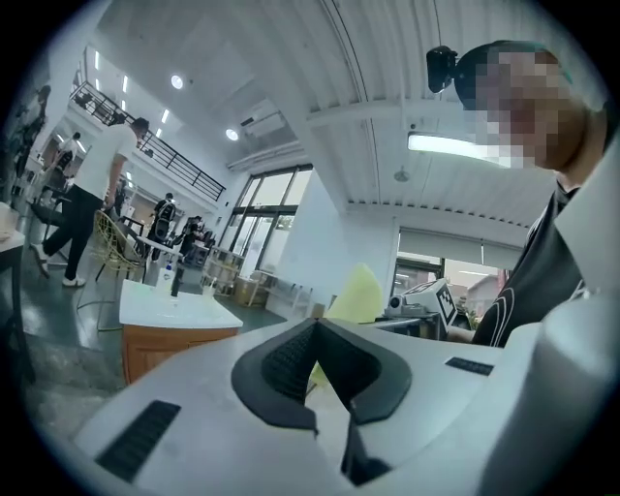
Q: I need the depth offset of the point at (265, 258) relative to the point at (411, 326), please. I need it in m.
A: around 3.80 m
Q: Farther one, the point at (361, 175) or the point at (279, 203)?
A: the point at (279, 203)
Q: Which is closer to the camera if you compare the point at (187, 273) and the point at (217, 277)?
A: the point at (217, 277)
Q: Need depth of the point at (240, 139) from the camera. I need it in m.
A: around 4.64 m
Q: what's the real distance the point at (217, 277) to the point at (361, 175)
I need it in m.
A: around 3.21 m
